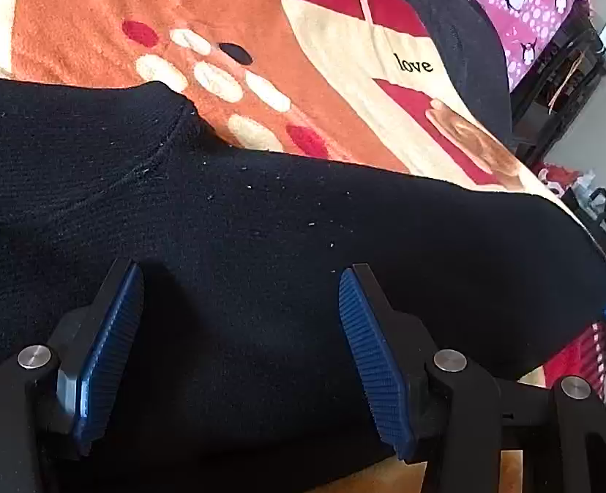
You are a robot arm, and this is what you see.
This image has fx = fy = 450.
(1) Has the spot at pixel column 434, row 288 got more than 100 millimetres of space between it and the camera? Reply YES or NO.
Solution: YES.
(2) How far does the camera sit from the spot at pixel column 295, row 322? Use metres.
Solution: 0.136 metres or so.
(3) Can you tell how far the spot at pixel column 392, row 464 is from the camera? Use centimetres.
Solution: 13.7 centimetres from the camera.
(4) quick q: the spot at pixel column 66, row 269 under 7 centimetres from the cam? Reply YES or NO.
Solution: NO.
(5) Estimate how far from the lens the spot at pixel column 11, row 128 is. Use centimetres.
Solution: Depth: 10.8 centimetres.
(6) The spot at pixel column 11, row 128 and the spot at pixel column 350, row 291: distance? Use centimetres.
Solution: I'd say 10.7 centimetres.
